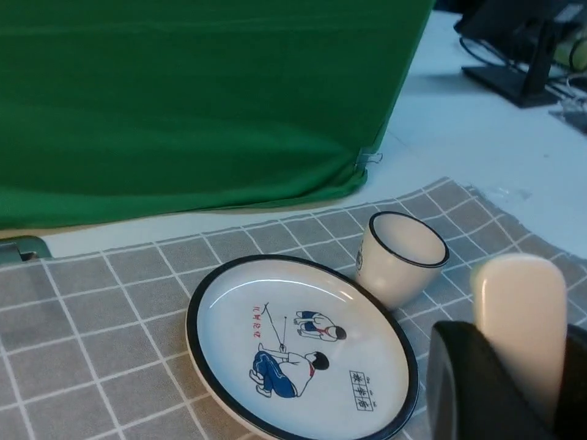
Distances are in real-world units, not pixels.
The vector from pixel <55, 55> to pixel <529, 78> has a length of 47.3 in.
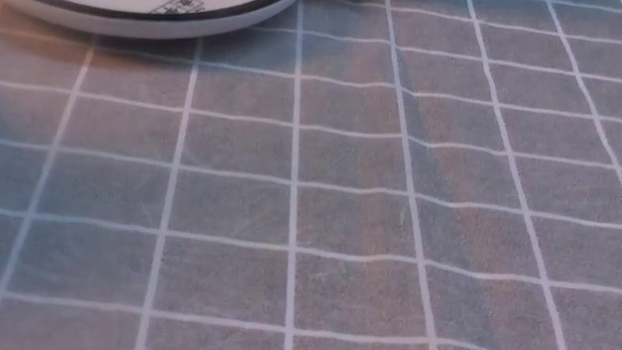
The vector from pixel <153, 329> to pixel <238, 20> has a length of 6.9 in.
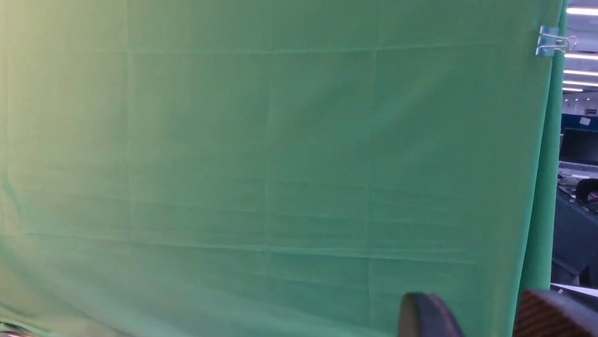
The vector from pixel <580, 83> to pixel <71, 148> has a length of 207.5 in.
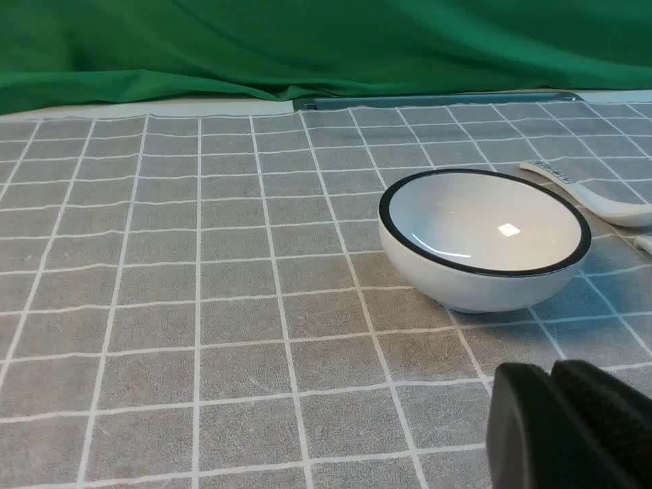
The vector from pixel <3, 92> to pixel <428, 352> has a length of 18.0 in.
